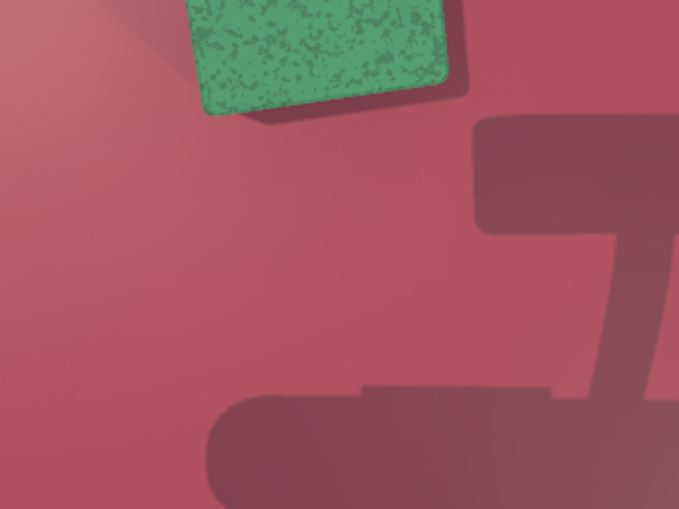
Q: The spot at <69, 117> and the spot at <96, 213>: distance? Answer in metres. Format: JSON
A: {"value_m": 0.028}
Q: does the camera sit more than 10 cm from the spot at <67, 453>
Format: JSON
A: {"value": true}
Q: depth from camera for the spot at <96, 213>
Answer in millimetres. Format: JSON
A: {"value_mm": 204}
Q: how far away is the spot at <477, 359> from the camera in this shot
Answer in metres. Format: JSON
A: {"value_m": 0.231}
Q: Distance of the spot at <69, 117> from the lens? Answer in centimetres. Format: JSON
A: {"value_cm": 19.6}
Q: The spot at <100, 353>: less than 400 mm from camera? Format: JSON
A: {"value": true}
